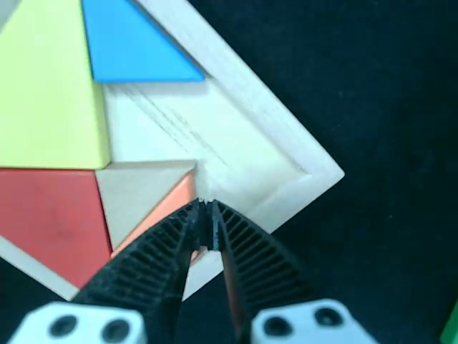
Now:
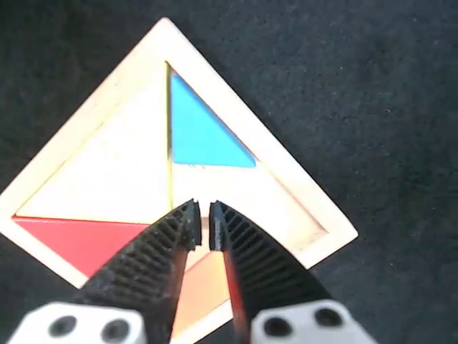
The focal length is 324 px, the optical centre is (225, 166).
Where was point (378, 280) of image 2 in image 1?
[375, 236]
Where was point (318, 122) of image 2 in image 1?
[286, 25]
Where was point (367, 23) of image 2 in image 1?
out of view
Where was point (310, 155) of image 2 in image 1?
[280, 72]
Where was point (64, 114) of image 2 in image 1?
out of view
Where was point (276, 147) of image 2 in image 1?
[234, 61]
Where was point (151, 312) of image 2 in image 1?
on the gripper
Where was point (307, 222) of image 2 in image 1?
[282, 164]
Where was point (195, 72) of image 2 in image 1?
out of view
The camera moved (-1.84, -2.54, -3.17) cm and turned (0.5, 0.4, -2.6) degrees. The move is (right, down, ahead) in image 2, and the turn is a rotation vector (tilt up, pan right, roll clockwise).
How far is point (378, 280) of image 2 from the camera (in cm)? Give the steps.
In image 1: (375, 236)
Lens distortion: small
Without the rotation = (375, 236) rotated by (-0.5, -0.4, 2.6) degrees = (369, 245)
Disparity in y = 245 - 280 = -35 px
Pixels from centre = 245 - 166 = 79 px
Depth = (focal length × move down - pixels from centre × move ahead) / disparity = (324 × (-2.54) - 79 × (-3.17)) / (-35) = (-822.96 - (-250.43)) / (-35) = -572.53 / (-35) = 16.4 cm
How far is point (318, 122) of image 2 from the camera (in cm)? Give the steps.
In image 1: (286, 25)
Lens distortion: small
Without the rotation = (286, 25) rotated by (-0.5, -0.4, 2.6) degrees = (290, 31)
Disparity in y = 31 - 122 = -91 px
Pixels from centre = 31 - 166 = -135 px
Depth = (focal length × move down - pixels from centre × move ahead) / disparity = (324 × (-2.54) - (-135) × (-3.17)) / (-91) = (-822.96 - 427.95) / (-91) = -1250.91 / (-91) = 13.7 cm
